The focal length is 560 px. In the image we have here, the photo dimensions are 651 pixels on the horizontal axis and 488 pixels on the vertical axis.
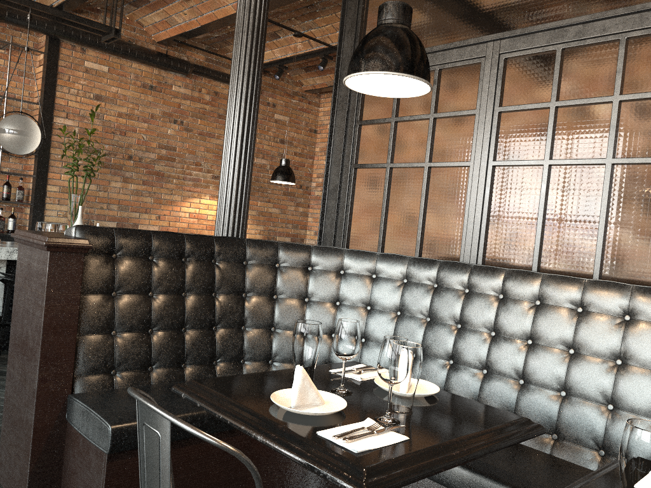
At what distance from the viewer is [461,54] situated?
10.9 feet

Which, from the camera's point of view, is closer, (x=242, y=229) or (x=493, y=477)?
(x=493, y=477)

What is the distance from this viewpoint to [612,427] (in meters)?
2.11

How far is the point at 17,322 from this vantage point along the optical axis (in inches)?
99.1

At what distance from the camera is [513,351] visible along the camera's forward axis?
2458 mm

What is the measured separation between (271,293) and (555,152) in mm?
1664

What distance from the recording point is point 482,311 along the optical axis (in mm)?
2610

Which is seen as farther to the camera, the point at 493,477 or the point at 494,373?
the point at 494,373

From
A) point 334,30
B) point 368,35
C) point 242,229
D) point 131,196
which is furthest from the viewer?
point 131,196

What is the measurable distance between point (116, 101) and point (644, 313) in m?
6.47

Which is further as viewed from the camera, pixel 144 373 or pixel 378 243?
pixel 378 243

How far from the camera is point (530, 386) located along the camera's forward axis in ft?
7.79

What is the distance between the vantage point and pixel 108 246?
2555mm

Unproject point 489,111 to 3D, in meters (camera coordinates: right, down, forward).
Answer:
(0.92, -0.75, 3.17)

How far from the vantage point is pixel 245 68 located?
11.5 feet

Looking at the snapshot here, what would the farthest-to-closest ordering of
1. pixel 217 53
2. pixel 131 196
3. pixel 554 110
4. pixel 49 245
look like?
pixel 217 53
pixel 131 196
pixel 554 110
pixel 49 245

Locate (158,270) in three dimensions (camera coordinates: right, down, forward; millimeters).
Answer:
(-802, 127, 2711)

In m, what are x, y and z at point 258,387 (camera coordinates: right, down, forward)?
(-0.22, 0.47, 1.84)

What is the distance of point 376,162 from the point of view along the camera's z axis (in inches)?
150

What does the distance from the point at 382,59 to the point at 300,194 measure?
24.4ft

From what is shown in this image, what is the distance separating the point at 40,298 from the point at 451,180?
2268 millimetres

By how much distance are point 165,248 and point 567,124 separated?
211 cm

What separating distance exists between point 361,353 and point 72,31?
5380 millimetres
